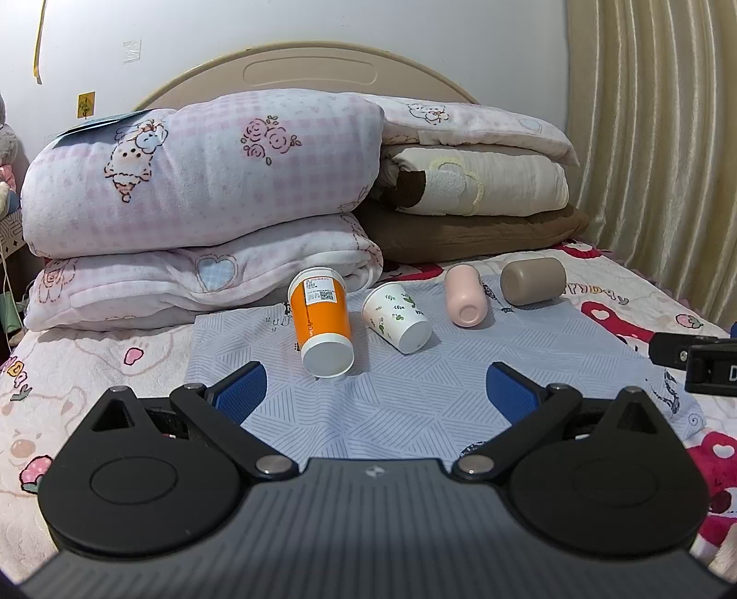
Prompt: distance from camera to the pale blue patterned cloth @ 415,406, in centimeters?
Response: 35.9 centimeters.

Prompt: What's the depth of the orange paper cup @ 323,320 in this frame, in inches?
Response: 15.4 inches.

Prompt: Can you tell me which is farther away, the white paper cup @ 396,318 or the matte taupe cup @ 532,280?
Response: The matte taupe cup.

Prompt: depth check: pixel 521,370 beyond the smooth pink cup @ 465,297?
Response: Nope.

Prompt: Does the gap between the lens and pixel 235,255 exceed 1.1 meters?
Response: Nope.

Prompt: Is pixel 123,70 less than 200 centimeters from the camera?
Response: Yep.

